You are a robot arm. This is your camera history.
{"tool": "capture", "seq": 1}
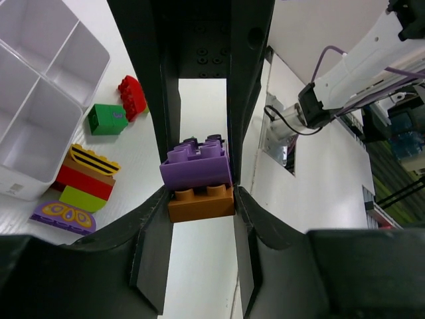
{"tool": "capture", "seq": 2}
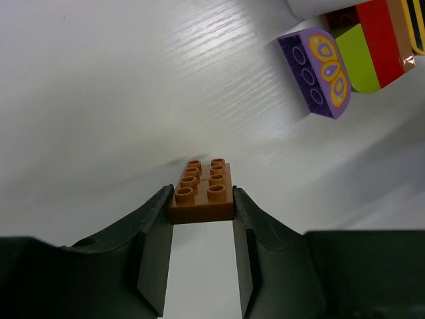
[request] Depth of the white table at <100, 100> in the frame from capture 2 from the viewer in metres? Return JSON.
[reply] {"result_m": 0.170}
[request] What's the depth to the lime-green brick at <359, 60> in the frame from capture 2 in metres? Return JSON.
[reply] {"result_m": 0.166}
